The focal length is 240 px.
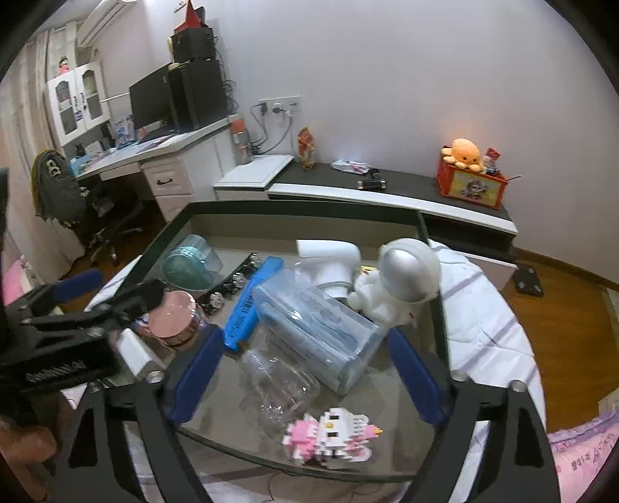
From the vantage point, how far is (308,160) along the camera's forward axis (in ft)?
3.79

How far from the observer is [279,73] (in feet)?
3.03

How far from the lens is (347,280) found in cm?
18.8

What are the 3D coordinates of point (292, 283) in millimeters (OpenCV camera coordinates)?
(-8, 12, 160)

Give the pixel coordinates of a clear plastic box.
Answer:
[313, 329]

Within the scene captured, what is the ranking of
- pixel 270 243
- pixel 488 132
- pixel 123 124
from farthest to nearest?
1. pixel 123 124
2. pixel 488 132
3. pixel 270 243

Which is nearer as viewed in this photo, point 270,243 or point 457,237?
point 270,243

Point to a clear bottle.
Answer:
[279, 381]

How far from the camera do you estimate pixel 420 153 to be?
1.02 metres

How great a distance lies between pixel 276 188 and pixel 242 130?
17.00 inches

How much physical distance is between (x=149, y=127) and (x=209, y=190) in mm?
948

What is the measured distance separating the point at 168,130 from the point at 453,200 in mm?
1563

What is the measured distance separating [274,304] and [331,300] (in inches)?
1.46

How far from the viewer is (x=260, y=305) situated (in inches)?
6.57

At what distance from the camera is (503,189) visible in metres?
0.77

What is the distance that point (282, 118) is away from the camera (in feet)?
3.64

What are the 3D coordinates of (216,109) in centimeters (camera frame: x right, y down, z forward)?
(-46.6, -81.6, 99.4)

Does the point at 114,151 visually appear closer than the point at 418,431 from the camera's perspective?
No

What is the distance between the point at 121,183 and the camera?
4.377 feet
